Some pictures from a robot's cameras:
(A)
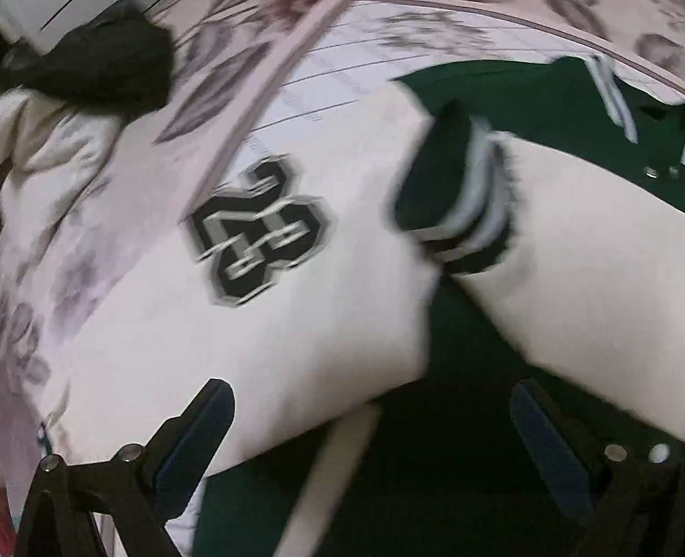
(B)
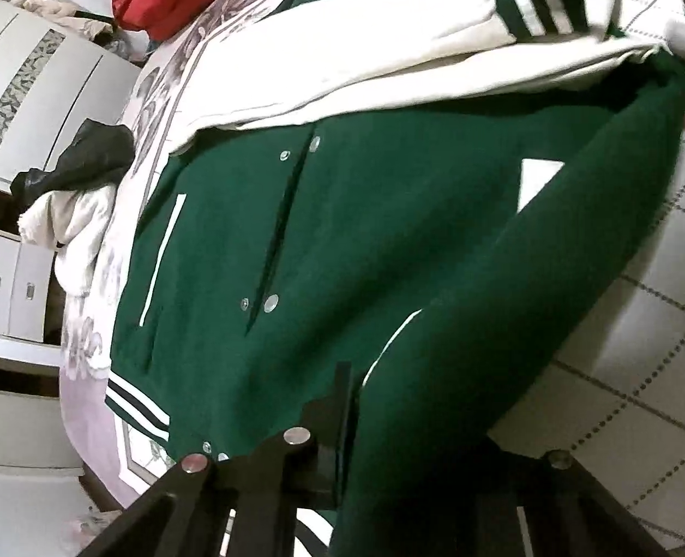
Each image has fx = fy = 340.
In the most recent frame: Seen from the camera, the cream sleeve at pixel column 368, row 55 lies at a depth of 0.234 metres.
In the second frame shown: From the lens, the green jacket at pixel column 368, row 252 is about 0.195 metres away.
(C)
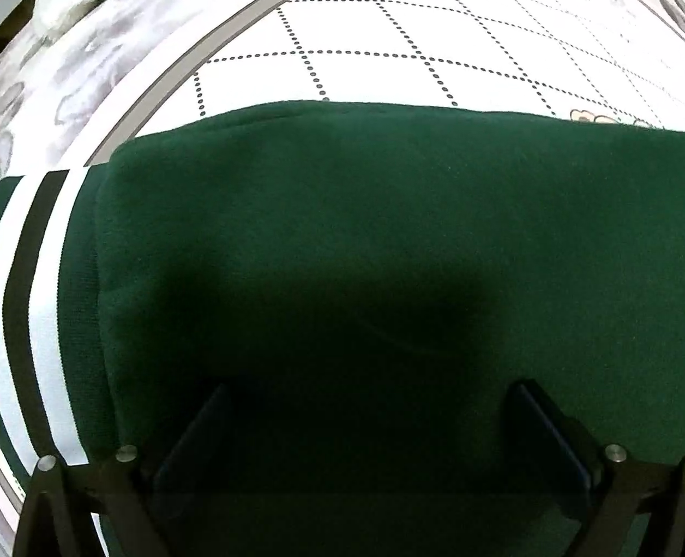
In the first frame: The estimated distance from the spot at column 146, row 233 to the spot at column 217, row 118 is 0.144 metres.
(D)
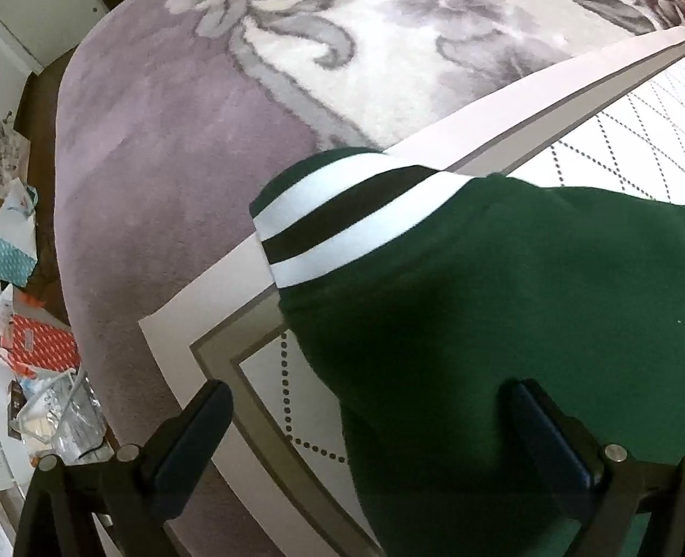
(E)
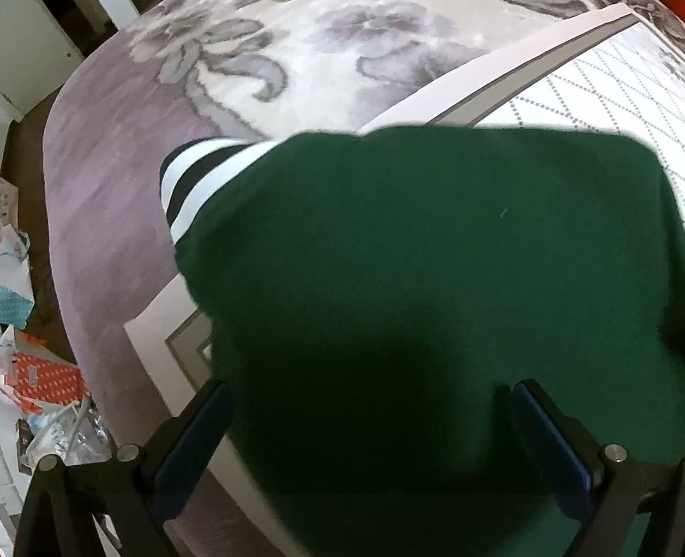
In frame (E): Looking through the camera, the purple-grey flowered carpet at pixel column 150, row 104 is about 0.279 metres away.
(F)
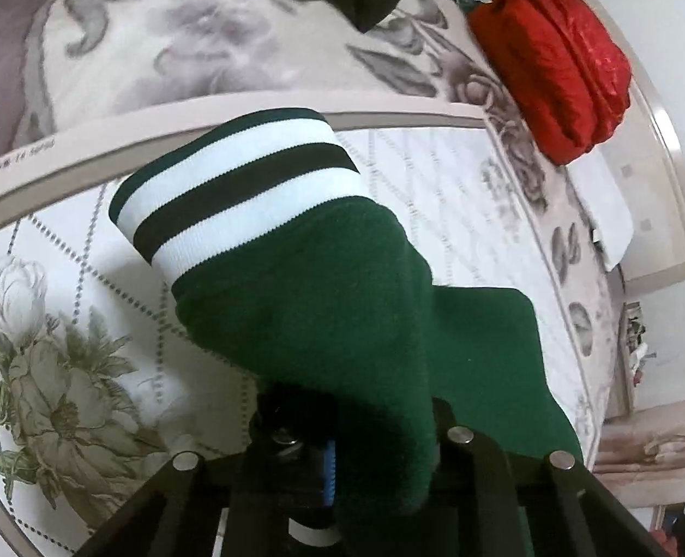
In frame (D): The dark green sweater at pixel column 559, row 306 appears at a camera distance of 0.100 metres.
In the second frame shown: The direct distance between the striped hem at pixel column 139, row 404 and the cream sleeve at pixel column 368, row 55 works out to 0.404 metres.
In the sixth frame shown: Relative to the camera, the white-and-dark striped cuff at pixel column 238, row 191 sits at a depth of 0.086 metres.
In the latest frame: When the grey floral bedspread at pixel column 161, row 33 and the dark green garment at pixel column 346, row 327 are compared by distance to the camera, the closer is the dark green garment.
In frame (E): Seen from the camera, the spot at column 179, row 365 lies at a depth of 0.194 metres.
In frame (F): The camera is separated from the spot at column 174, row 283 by 0.085 metres.
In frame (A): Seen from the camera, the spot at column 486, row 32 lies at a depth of 0.304 metres.
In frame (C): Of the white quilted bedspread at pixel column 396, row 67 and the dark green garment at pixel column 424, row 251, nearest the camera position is the dark green garment.
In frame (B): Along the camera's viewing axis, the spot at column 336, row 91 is 0.250 metres out.
